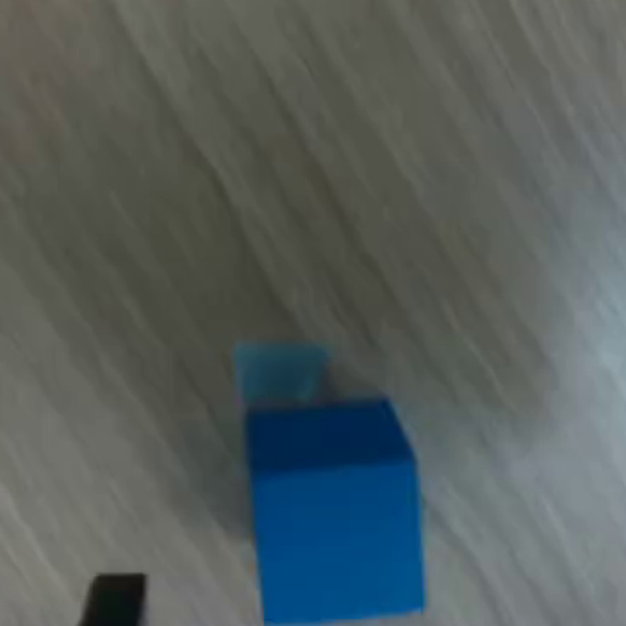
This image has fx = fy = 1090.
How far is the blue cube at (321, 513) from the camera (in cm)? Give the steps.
True size ≈ 2.5 cm
Edge pixels: (254, 520), (419, 504)
Size in the image = sqrt((419 - 254)^2 + (520 - 504)^2) = 166 px
Distance = focal length * true size / size in the image = 1090 * 2.5 / 166 = 16.4 cm
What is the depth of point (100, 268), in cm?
18.2
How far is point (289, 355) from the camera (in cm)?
18.6
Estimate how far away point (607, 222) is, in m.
0.18
